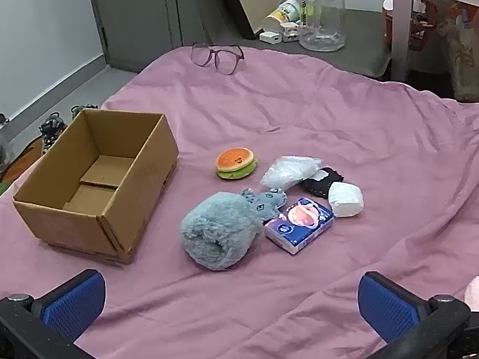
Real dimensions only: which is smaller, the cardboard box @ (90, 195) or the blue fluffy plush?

the blue fluffy plush

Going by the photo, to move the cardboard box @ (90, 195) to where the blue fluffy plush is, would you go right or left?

right

